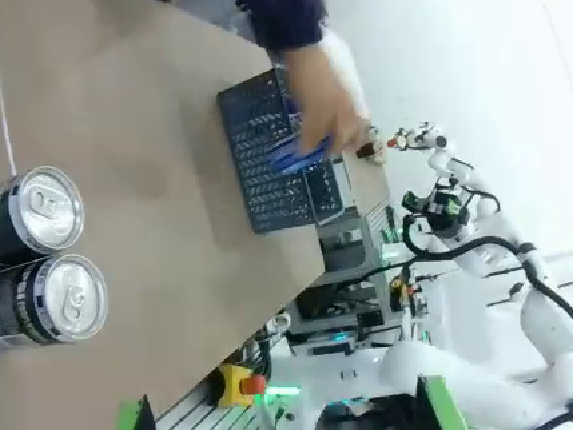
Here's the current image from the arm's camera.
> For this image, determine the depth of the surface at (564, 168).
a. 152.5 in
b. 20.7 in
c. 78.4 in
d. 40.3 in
a
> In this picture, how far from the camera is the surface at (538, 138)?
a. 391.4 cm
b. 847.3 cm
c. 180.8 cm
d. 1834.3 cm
a
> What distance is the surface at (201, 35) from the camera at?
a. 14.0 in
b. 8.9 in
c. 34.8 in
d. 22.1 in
c
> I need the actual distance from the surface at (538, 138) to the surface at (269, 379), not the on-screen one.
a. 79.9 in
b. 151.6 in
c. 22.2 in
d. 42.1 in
b
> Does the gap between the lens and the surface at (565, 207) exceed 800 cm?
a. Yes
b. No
b
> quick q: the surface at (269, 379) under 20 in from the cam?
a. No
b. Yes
a
